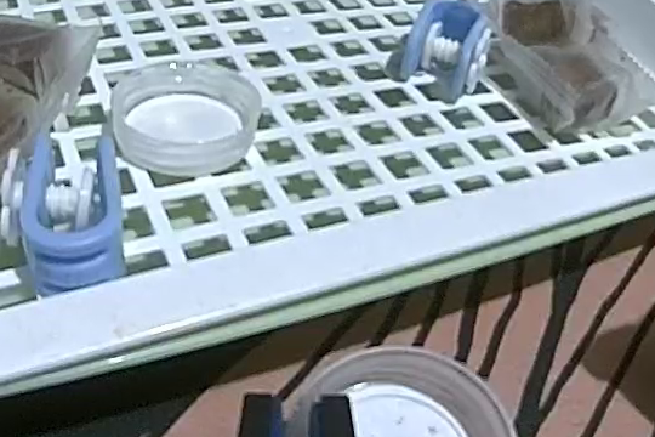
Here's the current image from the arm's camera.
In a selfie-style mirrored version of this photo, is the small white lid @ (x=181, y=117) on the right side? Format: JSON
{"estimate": "yes"}
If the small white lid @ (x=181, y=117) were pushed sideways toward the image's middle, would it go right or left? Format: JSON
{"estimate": "right"}
